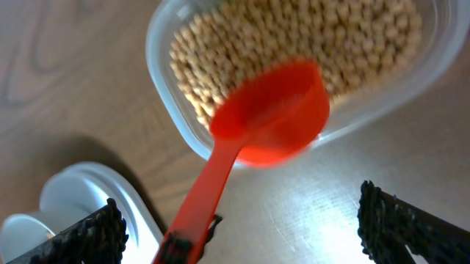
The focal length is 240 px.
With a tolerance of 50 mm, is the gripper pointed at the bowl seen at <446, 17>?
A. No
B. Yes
A. No

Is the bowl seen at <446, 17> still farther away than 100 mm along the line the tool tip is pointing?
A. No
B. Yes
A. No

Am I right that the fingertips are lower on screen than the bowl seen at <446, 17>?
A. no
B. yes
B. yes

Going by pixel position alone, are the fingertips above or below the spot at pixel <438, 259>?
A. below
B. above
B. above

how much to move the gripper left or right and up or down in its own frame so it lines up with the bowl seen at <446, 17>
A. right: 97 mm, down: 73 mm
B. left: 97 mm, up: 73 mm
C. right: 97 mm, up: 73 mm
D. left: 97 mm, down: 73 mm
C. right: 97 mm, up: 73 mm

